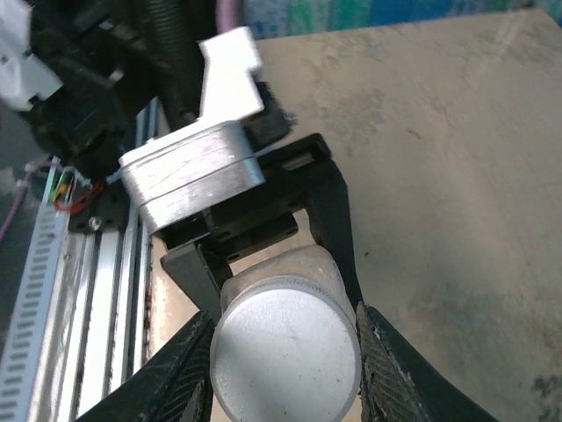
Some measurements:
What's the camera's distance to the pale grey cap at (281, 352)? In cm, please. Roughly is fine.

8cm

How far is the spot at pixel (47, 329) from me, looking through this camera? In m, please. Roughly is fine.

0.37m

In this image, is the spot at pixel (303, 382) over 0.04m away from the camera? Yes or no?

Yes

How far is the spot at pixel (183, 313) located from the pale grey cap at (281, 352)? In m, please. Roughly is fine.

0.33m

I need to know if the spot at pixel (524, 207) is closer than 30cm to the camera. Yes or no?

No

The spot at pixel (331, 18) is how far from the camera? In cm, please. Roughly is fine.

67cm

